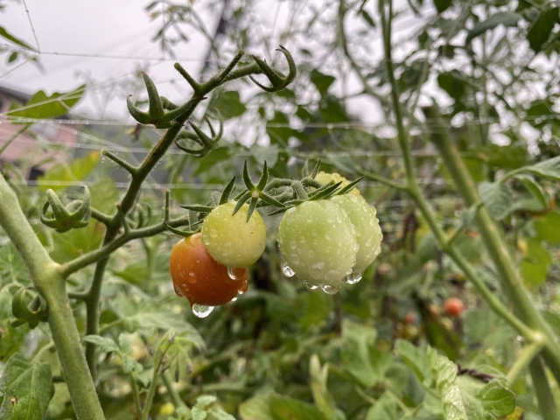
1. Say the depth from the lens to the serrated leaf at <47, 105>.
30.9 centimeters
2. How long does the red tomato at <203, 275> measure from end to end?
2.8 centimeters
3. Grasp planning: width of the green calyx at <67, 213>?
1.8 centimeters
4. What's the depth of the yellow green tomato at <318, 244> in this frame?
18.1 centimeters
